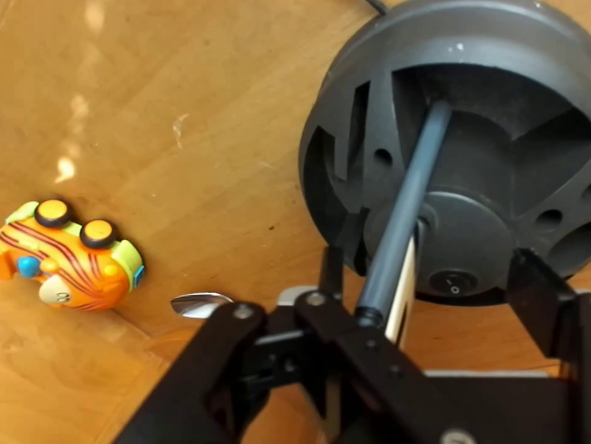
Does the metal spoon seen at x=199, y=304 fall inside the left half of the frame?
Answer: yes
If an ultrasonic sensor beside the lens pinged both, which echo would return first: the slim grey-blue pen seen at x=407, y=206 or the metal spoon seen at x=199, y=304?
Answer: the slim grey-blue pen
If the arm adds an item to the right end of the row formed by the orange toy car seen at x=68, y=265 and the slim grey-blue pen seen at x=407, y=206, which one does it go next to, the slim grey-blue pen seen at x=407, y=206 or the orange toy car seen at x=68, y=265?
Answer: the slim grey-blue pen
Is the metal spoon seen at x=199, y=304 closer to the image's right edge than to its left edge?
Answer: no
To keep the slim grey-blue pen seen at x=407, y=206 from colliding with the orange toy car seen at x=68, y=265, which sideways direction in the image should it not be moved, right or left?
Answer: left
